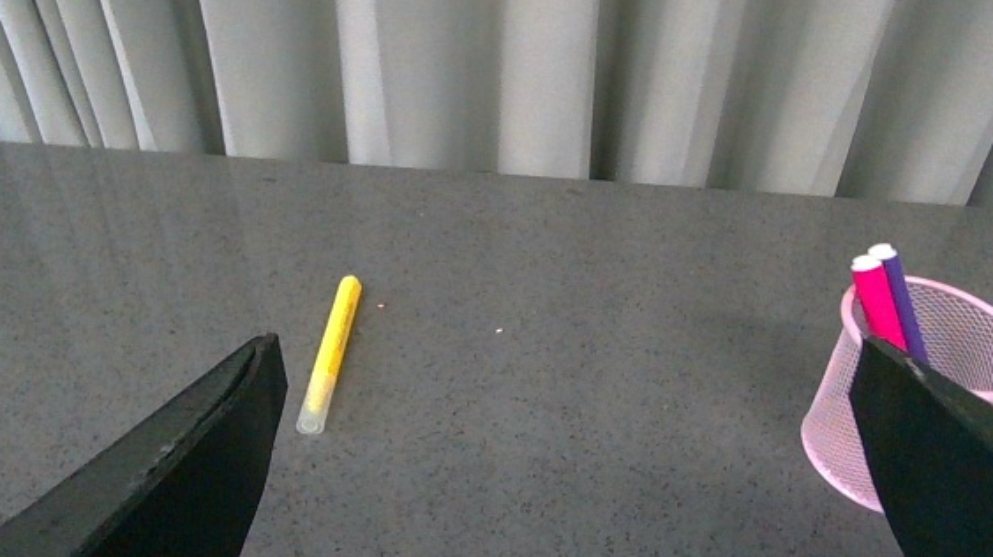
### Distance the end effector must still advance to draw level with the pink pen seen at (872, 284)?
192 mm

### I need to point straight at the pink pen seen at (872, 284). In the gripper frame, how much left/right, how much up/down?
168 mm right, then 123 mm down

